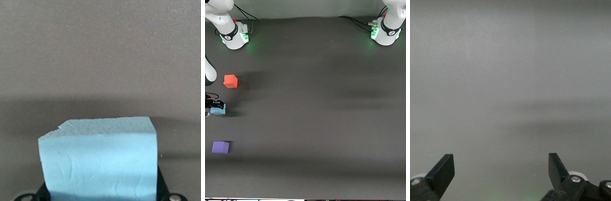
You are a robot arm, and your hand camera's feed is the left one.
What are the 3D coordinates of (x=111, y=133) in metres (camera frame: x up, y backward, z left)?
(-0.018, -0.136, -0.006)

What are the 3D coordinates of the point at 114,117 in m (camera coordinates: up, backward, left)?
(-0.013, -0.181, -0.011)

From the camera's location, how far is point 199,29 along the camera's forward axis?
16.1 cm

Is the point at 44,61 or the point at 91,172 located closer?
the point at 91,172

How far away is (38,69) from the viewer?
0.598ft

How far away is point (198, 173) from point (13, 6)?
0.601 ft

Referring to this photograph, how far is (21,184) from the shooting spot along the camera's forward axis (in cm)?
20.3

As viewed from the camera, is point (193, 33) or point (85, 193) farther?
point (193, 33)

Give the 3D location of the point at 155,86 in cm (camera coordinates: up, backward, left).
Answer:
(1.0, -17.3, -3.9)

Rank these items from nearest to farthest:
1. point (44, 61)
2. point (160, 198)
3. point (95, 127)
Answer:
1. point (160, 198)
2. point (95, 127)
3. point (44, 61)

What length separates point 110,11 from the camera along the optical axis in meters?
0.167

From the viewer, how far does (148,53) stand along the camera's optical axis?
169 millimetres

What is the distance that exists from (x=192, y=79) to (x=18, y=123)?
135 millimetres

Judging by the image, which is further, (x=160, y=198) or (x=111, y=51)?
(x=111, y=51)

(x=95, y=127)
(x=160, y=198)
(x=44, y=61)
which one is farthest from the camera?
(x=44, y=61)

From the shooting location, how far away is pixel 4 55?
18.4 cm

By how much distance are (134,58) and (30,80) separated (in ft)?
0.258

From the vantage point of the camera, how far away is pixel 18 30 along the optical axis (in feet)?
0.587

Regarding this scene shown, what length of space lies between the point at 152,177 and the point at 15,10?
14.5 cm

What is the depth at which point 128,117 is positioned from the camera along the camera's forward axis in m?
0.179

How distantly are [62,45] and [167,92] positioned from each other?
0.271 ft

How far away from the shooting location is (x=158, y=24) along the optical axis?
164 mm

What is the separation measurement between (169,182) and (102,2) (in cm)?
14.3
